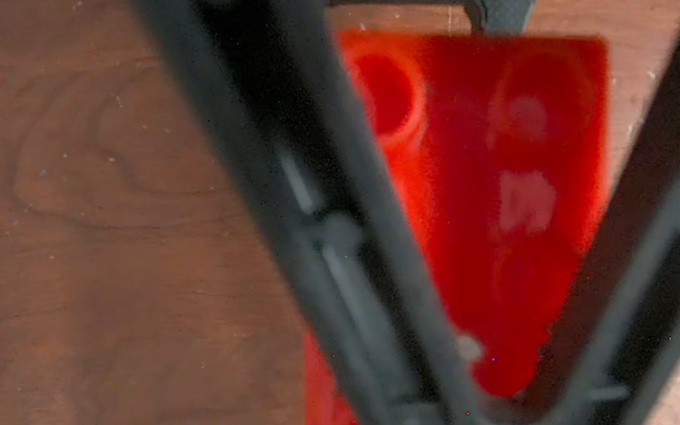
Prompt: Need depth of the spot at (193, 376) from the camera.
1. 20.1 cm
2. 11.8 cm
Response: 1. 20.1 cm

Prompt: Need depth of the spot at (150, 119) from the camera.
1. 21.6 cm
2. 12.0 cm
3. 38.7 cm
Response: 1. 21.6 cm

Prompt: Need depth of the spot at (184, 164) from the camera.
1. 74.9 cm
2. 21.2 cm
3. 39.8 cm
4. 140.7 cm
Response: 2. 21.2 cm

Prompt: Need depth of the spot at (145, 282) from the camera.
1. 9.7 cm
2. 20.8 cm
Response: 2. 20.8 cm

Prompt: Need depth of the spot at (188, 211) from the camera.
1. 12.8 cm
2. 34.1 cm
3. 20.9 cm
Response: 3. 20.9 cm

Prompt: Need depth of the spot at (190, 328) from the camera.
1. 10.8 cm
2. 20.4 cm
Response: 2. 20.4 cm

